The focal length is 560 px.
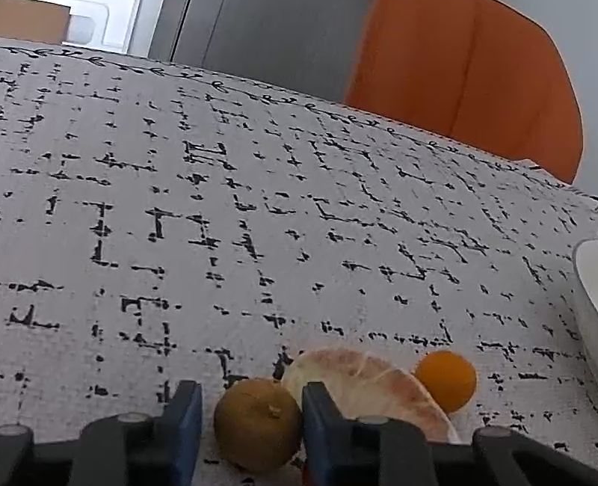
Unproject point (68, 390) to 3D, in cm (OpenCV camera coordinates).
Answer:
(-6.8, 4.4, 15.1)

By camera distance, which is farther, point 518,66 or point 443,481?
point 518,66

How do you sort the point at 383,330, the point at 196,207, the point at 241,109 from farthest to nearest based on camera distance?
the point at 241,109 > the point at 196,207 > the point at 383,330

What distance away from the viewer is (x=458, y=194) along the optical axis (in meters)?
0.399

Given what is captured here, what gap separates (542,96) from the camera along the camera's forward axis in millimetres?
834

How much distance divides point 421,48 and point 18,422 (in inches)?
27.39

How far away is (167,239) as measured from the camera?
228mm

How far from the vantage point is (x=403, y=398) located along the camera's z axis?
0.181m

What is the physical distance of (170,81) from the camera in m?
0.383

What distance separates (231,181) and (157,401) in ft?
0.506

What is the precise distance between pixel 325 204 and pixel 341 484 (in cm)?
21.9

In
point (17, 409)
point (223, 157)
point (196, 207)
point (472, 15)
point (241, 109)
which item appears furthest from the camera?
point (472, 15)

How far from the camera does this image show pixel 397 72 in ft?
2.232

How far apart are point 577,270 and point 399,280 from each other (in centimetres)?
10.8

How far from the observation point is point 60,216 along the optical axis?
8.45 inches

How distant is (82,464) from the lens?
0.253ft

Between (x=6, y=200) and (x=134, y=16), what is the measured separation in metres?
1.440

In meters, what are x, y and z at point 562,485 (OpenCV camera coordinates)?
(0.044, 0.039, 0.078)

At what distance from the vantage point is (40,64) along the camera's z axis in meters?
0.336

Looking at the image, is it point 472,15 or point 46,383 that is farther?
point 472,15

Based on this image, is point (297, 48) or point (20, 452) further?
point (297, 48)

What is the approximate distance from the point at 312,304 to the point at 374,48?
498mm

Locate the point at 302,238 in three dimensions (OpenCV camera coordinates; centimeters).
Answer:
(0.2, -0.2, 26.5)
